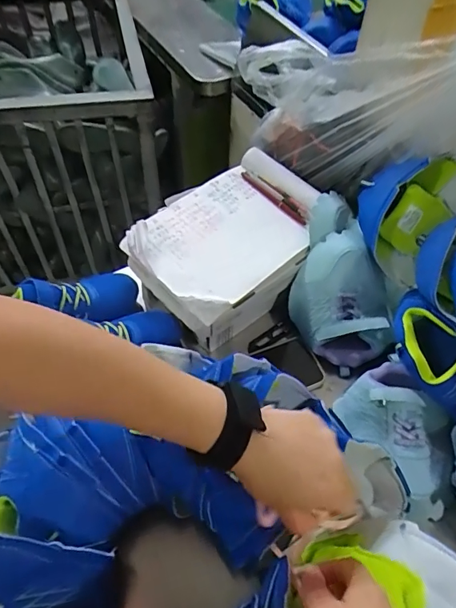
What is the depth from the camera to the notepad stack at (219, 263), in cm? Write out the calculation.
Opposite edges: (159, 301), (313, 187)
Actual size across the view ≈ 28.3 cm
Size in pixels = √((313 − 159)² + (301 − 187)²) = 192 px
Focal length ≈ 450 px
Depth = focal length × actual size / size in pixels = 450 × 28.3 / 192 = 66.3 cm
